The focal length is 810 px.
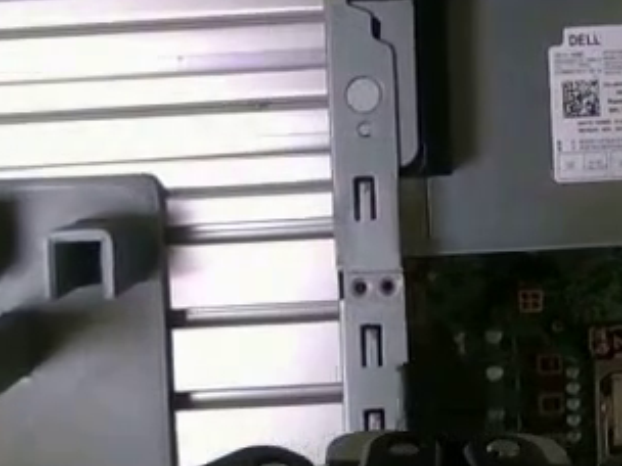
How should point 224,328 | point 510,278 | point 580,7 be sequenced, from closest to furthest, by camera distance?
1. point 580,7
2. point 510,278
3. point 224,328

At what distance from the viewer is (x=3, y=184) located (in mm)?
386

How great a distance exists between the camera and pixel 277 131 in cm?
37.6

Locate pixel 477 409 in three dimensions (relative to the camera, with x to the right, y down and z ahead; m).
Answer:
(0.076, 0.080, 0.375)

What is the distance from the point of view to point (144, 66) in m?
0.38

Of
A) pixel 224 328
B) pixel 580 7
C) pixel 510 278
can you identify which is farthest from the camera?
pixel 224 328

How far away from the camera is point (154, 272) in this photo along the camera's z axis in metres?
0.39

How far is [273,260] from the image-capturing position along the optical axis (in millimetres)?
385

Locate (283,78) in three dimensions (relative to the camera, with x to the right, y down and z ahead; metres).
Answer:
(-0.013, -0.072, 0.373)

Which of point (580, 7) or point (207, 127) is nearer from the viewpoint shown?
point (580, 7)

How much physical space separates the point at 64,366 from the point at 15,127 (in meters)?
0.11

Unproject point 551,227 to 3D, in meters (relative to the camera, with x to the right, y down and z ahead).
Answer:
(0.066, -0.001, 0.220)

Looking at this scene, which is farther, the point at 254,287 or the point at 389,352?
the point at 254,287

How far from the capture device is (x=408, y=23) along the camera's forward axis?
0.20m

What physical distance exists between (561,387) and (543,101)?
192 millimetres

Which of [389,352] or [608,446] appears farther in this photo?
[608,446]

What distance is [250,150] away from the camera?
37.9 cm

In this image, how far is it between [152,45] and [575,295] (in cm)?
22.6

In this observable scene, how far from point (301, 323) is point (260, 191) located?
0.07 m

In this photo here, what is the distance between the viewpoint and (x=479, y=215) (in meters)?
0.22

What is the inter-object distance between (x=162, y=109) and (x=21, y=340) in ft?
0.40

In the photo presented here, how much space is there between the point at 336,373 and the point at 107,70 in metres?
0.18

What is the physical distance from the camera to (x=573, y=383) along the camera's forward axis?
0.37m
